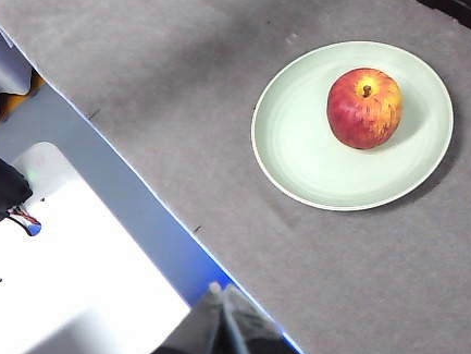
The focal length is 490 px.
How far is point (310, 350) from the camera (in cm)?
44.9
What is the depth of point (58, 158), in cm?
61.2
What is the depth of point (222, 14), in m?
0.639
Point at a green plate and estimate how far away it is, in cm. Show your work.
Pixel: (321, 172)
Edges: (252, 125), (451, 125)
Apparent size = 451 − 252 = 199 px
Actual size ≈ 19.8 cm
Depth = focal length × actual size ÷ apparent size = 490 × 19.8 ÷ 199 = 48.8 cm
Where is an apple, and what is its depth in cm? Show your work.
Pixel: (364, 99)
Edges: (364, 68), (364, 148)
Apparent size = 148 − 68 = 80 px
Actual size ≈ 7.7 cm
Depth = focal length × actual size ÷ apparent size = 490 × 7.7 ÷ 80 = 47.2 cm
